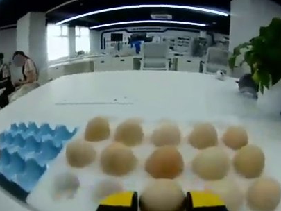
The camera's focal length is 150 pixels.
<question>Compared with the surface at <132, 89>, is the surface at <102, 19> closer to the camera?</question>
<answer>No</answer>
<question>Taking depth into account, what's the distance between the surface at <189, 116> and the surface at <132, 89>?</question>
<answer>Straight line: 28.0 centimeters.</answer>
<question>How far off is the surface at <60, 191> from whoever took this picture?</question>
<answer>12.1 centimeters or so.</answer>
